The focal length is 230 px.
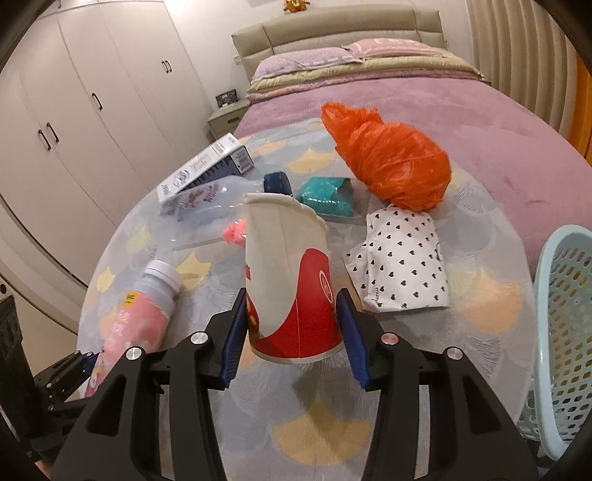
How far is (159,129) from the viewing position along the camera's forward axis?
4.043 feet

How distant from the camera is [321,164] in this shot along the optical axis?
0.249 metres

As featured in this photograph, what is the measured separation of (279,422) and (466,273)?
164mm

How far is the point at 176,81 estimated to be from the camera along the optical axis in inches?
54.02

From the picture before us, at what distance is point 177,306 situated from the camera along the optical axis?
0.190m

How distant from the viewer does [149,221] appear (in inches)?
11.82

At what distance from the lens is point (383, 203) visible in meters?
0.183

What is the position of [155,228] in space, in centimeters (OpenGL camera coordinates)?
(-20.1, 1.8, -28.1)

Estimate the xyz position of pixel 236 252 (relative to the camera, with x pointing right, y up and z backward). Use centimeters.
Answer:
(-5.6, -1.0, -20.9)

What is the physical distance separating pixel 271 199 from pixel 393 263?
94 mm

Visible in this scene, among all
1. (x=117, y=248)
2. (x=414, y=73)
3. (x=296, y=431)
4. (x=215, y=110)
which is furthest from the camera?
(x=215, y=110)

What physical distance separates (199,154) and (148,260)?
158mm

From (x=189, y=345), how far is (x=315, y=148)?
0.867ft

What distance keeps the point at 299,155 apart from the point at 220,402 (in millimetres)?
273

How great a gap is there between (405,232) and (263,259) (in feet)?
0.357

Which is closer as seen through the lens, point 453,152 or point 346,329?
point 346,329

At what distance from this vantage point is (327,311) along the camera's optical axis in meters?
0.098

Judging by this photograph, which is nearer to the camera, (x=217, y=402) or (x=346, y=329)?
(x=346, y=329)

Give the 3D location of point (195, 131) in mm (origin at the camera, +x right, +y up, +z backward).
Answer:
(-875, 954, -1687)

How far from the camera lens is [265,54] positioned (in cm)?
141.3

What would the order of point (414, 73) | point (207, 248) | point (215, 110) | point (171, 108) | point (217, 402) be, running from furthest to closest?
point (215, 110) → point (171, 108) → point (414, 73) → point (207, 248) → point (217, 402)

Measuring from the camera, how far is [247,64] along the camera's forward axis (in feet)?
4.896

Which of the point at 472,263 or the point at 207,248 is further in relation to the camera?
the point at 207,248
